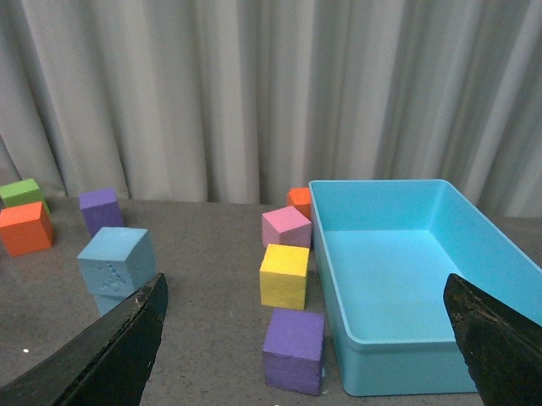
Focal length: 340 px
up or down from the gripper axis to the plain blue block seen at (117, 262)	down
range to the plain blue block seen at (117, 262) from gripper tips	326 millimetres
